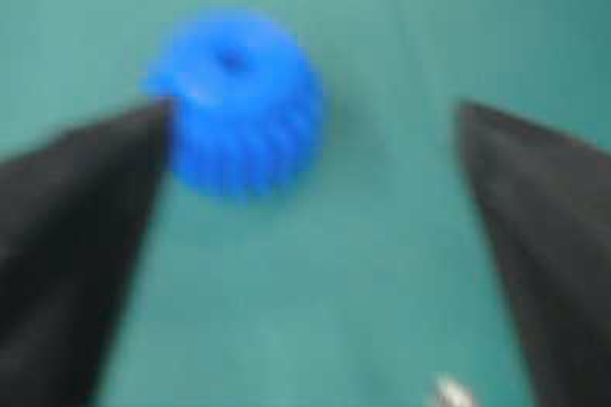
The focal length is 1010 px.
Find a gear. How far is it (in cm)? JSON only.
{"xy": [239, 103], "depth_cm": 35.7}
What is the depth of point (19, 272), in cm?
9.3
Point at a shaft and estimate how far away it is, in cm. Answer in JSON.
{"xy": [449, 396], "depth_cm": 32.8}
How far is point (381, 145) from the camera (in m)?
0.40
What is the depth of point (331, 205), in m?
0.38
